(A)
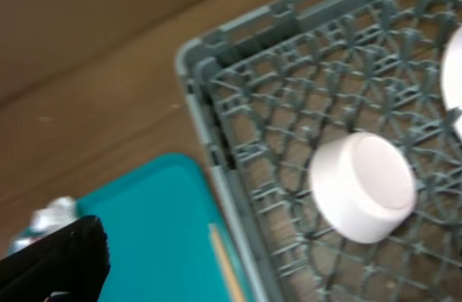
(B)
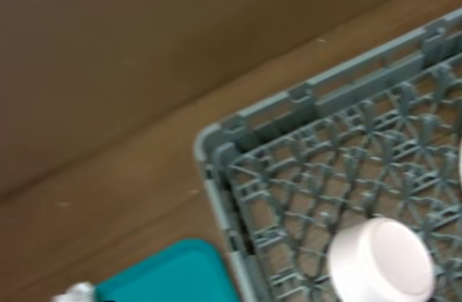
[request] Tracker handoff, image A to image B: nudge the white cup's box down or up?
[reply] down
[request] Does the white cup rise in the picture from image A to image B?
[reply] no
